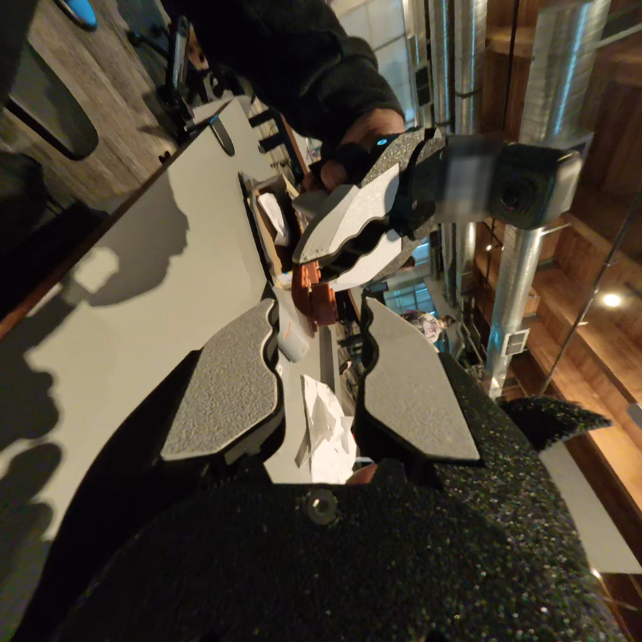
How far away does the surface at x=542, y=214 sit from the point where this was shot?

The surface at x=542, y=214 sits about 6.5 inches away.

Between the surface at x=329, y=513 and the surface at x=190, y=47, which is at greater depth?

I'd go with the surface at x=190, y=47.

Please tell me the depth of the surface at x=360, y=176 as seen from the camera.

Its depth is about 6.3 inches.

How far does the camera sit from the surface at x=27, y=219?

Roughly 11.2 inches from the viewpoint.

Work out which of the surface at x=517, y=131 and the surface at x=40, y=291 is closer to the camera.

Closer: the surface at x=40, y=291

What is the Euclidean distance between the surface at x=27, y=219 and the surface at x=517, y=131?

About 193.1 inches, straight-line.

